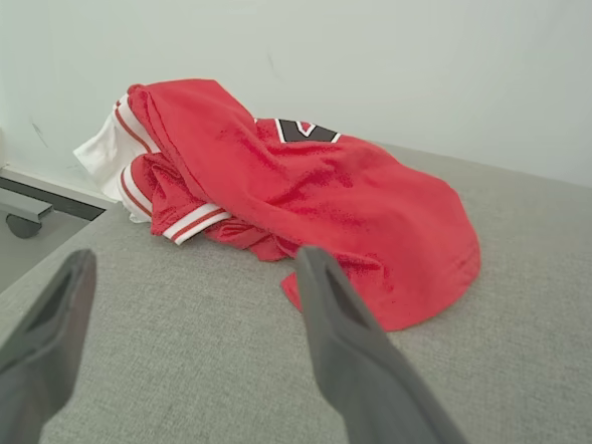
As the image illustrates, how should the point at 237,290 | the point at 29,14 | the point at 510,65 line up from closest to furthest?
the point at 237,290 → the point at 510,65 → the point at 29,14

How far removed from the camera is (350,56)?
0.686 m

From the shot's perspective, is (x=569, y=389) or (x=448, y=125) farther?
(x=448, y=125)

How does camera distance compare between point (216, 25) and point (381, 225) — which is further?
point (216, 25)

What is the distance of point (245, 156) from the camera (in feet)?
1.077

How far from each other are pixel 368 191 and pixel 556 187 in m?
0.223

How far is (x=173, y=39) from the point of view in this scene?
731mm

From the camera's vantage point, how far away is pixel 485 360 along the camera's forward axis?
0.909 ft

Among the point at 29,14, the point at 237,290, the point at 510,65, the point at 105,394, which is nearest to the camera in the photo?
the point at 105,394

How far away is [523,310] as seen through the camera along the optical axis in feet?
1.028

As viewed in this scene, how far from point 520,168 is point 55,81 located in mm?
736

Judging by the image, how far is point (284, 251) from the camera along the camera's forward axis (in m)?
0.318

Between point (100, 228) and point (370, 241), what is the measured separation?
0.652ft

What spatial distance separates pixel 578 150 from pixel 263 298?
1.735 feet

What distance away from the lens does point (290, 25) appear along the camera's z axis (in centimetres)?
68.7

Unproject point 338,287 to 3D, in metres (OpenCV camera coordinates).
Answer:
(0.008, 0.013, 0.101)

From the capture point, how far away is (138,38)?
743mm

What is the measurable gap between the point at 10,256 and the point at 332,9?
2.249 feet

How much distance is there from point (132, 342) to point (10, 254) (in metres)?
0.727

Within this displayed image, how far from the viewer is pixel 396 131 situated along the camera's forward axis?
71.3 cm

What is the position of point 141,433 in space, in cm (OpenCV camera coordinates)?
(-7.2, 10.0, 21.7)

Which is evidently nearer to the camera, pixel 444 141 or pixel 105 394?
pixel 105 394

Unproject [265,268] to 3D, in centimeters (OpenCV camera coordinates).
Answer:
(-2.0, 3.0, 32.2)
